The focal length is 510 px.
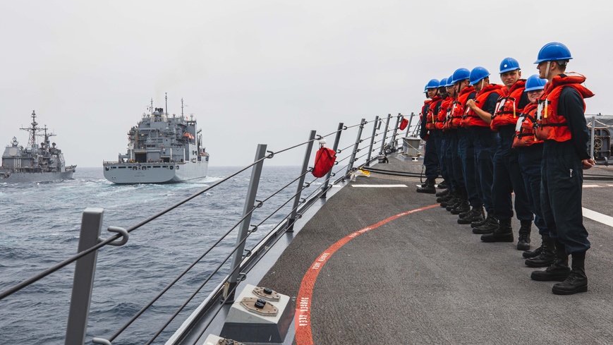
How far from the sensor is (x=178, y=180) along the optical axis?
7062 cm

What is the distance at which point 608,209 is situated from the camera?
26.6 ft

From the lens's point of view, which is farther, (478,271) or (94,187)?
(94,187)

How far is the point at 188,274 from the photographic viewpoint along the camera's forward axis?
647 inches

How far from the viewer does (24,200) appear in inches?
2028

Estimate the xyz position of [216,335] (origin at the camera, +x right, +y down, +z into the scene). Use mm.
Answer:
(-547, 994, 3123)

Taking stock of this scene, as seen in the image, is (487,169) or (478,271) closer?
(478,271)

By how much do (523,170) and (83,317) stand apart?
4590mm

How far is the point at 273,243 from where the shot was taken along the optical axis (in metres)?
5.74

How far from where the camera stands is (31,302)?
1446 centimetres

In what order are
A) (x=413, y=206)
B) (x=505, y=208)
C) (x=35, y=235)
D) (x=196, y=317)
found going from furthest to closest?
(x=35, y=235)
(x=413, y=206)
(x=505, y=208)
(x=196, y=317)

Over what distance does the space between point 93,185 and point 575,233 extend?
7725 centimetres

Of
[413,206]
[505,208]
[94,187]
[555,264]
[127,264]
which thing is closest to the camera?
[555,264]

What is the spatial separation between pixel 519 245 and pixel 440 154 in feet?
10.7

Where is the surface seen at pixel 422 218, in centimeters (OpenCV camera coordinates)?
(169, 67, 759)

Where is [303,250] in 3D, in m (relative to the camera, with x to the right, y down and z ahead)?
(-0.03, 0.82, 5.46)

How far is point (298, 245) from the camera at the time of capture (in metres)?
5.68

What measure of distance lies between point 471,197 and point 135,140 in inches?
2841

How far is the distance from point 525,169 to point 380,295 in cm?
216

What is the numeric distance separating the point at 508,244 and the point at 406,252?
1370 millimetres

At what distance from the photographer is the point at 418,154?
1624 cm

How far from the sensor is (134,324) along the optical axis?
12.2m

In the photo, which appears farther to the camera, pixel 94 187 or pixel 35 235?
pixel 94 187
